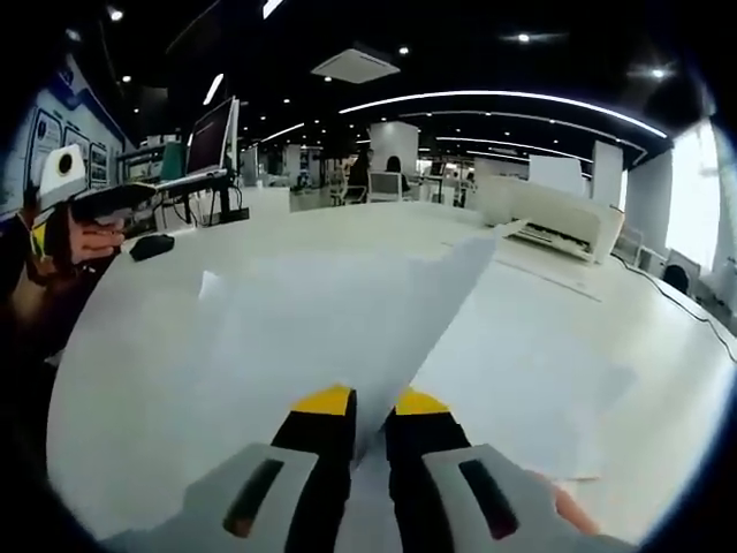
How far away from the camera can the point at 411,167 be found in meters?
5.250

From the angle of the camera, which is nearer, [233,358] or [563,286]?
[233,358]

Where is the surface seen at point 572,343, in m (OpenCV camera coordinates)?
(0.185, 0.058, 0.156)

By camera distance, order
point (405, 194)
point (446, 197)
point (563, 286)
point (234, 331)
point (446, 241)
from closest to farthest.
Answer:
point (234, 331), point (563, 286), point (446, 241), point (405, 194), point (446, 197)

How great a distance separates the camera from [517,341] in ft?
0.544

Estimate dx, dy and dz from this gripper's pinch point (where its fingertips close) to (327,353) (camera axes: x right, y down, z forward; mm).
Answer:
(-39, -7, 26)

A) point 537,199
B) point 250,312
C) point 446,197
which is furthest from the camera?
point 446,197

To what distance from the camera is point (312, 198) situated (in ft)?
16.375

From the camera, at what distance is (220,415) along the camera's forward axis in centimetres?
9.7

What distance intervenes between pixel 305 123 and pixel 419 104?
101.84 inches

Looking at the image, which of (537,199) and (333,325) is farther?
(537,199)

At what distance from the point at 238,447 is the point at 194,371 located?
0.068 m

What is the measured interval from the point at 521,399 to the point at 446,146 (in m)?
5.965

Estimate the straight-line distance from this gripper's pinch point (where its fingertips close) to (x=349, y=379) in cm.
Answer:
2.3

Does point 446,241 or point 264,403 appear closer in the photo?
point 264,403

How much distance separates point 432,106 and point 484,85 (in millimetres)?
1825

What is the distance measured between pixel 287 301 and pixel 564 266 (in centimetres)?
47.3

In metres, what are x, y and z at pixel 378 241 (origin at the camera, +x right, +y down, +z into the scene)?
(0.016, -0.064, 0.404)

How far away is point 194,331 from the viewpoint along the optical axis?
15.8cm

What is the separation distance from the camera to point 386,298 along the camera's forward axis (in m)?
0.223

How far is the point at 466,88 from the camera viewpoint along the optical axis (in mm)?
2869

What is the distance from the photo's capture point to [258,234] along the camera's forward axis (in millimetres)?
429

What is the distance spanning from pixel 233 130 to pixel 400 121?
388.6 cm

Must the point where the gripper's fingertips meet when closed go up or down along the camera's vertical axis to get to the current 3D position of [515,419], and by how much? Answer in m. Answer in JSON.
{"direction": "down", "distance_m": 0.023}

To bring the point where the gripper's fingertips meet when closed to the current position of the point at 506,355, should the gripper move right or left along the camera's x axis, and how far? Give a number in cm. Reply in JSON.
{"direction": "right", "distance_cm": 9.0}

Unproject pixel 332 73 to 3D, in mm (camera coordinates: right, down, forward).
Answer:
(-524, -2956, 2499)

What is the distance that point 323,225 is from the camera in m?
0.507
